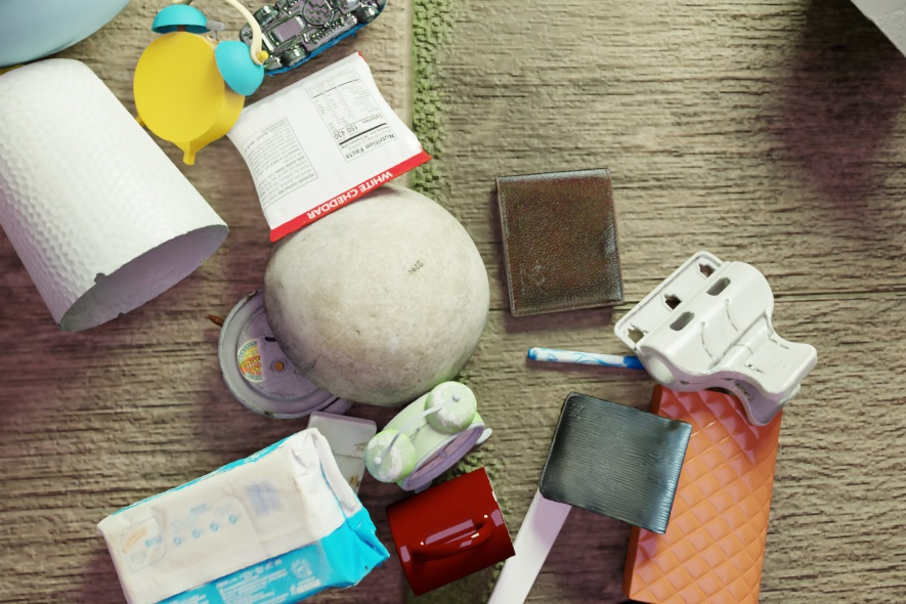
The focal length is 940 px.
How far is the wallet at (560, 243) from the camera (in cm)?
78.9
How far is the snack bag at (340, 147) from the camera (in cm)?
73.1
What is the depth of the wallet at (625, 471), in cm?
74.9
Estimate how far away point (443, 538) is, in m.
0.685
